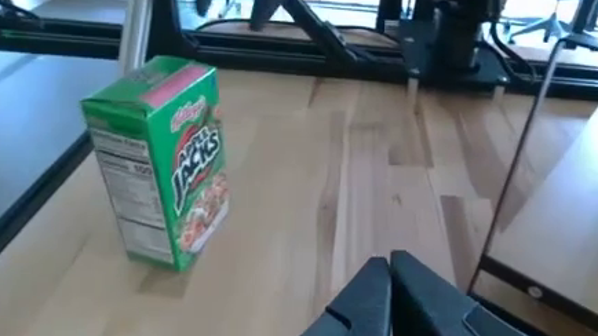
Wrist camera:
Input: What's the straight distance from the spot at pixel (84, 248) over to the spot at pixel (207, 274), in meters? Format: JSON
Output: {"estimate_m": 0.09}
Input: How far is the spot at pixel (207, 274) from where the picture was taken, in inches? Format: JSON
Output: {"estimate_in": 12}
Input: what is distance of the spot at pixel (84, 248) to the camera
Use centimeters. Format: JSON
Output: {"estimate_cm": 33}
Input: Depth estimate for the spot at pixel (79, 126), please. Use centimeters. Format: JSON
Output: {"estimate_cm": 47}
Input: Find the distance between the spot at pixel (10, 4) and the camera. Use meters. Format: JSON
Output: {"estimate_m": 0.63}
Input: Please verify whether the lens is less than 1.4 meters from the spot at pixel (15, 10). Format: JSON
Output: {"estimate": true}
